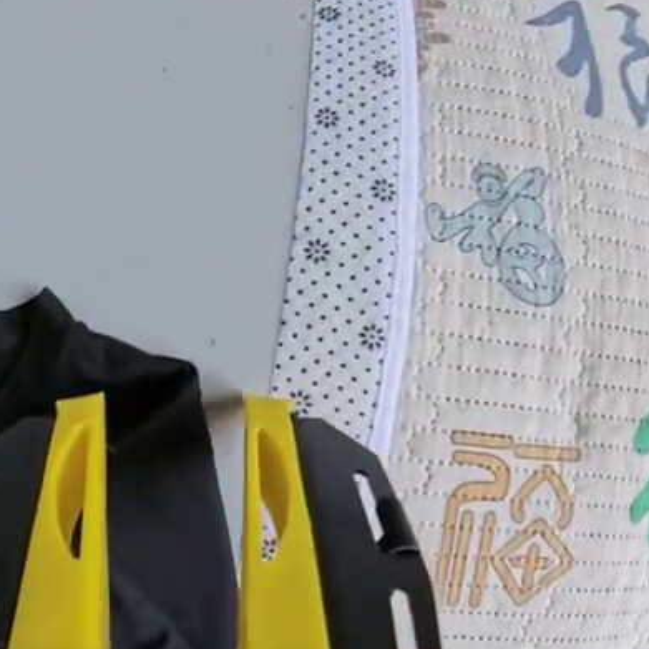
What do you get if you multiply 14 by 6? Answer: 14 multiplied by 6 is 84.
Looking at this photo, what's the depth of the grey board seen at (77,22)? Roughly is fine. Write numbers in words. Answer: Nineteen centimetres
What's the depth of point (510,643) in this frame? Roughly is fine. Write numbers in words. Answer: Eighteen centimetres
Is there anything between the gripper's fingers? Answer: Yes, some black fabric is between them, though it's not clear whether it is gripped firmly.
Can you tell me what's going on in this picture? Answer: A gripper with yellow fingers is positioned at some black fabric on a plain grey surface, beside a dotted white strip and a cream quilted cloth printed with colourful characters.
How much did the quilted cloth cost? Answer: I can't tell its price from a photo.
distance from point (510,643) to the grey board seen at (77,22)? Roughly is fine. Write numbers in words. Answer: Thirty-six centimetres
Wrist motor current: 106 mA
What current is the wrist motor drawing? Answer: 106 mA
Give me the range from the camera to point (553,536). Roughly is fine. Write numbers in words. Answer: Nineteen centimetres
